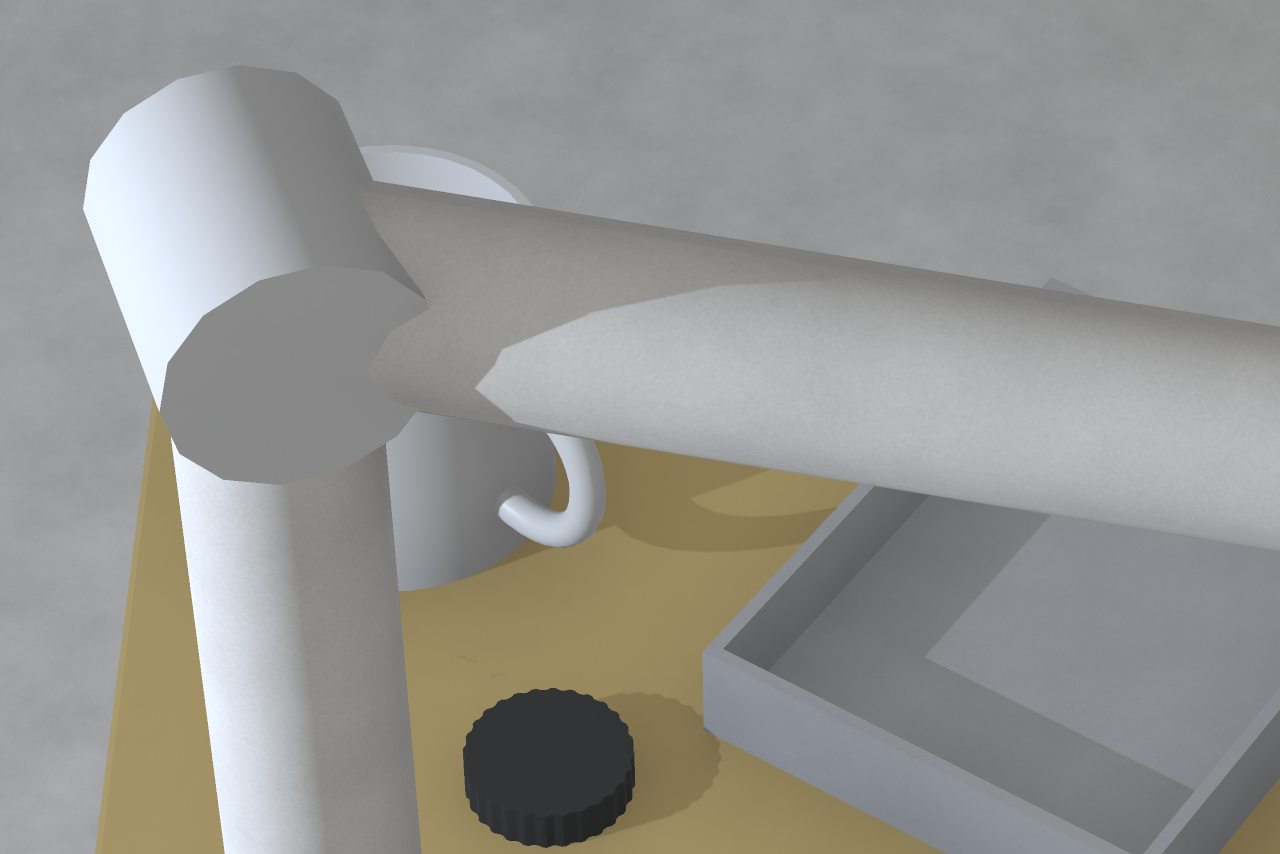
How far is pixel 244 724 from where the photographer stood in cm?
99.5

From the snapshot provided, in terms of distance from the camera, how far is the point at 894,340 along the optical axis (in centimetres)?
91.1

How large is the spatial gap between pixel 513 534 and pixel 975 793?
17.2 centimetres

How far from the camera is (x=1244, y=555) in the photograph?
4.675ft

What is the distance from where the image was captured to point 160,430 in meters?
1.472

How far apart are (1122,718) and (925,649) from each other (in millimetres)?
58

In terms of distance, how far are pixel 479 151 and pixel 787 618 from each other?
149.4 cm

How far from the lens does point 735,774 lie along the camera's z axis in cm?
137.5

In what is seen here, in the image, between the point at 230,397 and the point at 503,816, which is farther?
the point at 503,816

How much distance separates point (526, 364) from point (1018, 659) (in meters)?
0.506

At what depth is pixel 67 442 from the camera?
2710mm

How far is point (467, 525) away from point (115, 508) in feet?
4.201

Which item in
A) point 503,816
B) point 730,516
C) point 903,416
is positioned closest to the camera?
point 903,416

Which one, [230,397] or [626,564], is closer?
[230,397]

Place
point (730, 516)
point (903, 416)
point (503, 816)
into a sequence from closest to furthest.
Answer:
point (903, 416)
point (503, 816)
point (730, 516)

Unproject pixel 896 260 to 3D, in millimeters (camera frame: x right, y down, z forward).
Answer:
(140, -91, 2798)

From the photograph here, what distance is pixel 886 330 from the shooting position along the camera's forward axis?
91.2cm

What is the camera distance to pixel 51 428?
8.917ft

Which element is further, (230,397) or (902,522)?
(902,522)

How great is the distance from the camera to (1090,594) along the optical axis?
1.416 meters

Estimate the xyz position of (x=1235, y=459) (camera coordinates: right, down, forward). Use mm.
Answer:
(106, 6, 909)

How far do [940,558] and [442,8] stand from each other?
156.7 centimetres

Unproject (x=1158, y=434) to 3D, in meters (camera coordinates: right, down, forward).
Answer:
(0.092, 0.001, 0.909)
